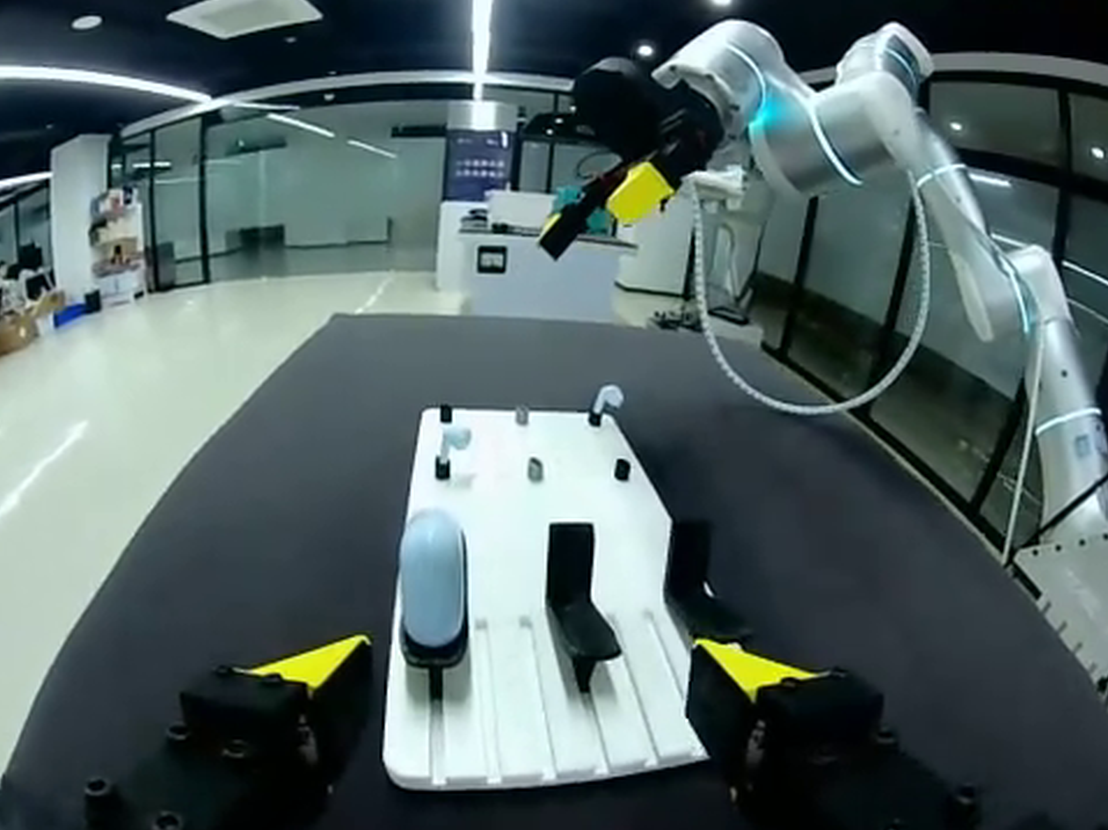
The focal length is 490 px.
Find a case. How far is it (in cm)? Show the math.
Pixel: (432, 578)
Edge pixels: (399, 591), (467, 591)
Size in pixels = 467 − 399 = 68 px
Physical size ≈ 2.4 cm
Distance from the camera = focal length × physical size ÷ size in pixels = 490 × 2.4 ÷ 68 = 17.3 cm
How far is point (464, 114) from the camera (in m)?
3.745
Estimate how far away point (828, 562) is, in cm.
27.7
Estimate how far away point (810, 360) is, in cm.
314.6
